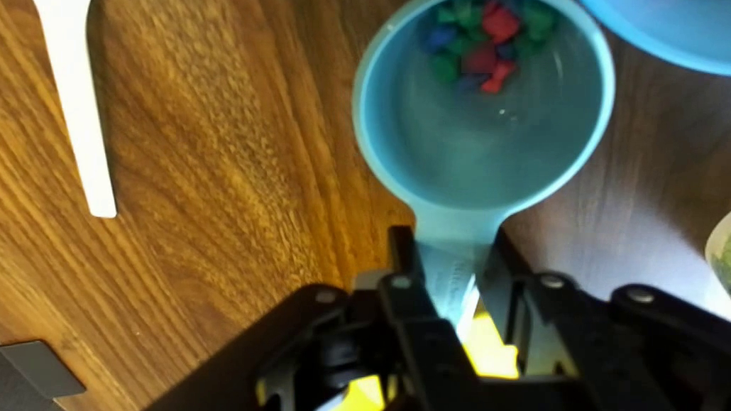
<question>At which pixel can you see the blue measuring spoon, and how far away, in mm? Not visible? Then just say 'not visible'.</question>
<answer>(473, 162), 161 millimetres</answer>
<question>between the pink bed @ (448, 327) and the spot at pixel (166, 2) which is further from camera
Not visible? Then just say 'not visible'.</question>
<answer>not visible</answer>
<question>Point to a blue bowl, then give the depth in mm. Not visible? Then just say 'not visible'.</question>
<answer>(666, 42), 134 millimetres</answer>
